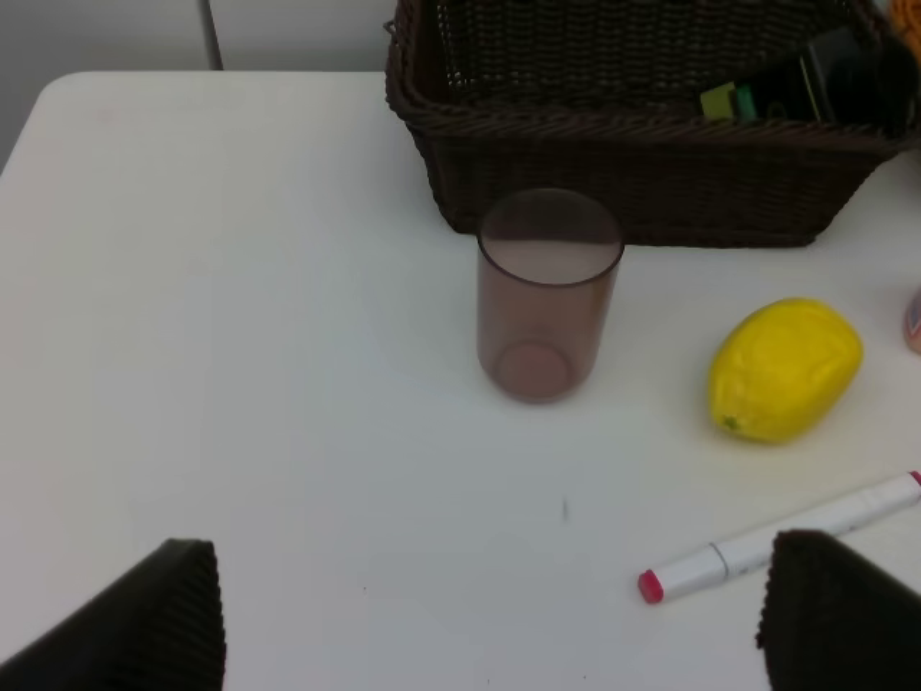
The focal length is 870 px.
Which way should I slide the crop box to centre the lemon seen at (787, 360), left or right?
right

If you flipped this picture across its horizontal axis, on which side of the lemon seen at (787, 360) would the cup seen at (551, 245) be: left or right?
left

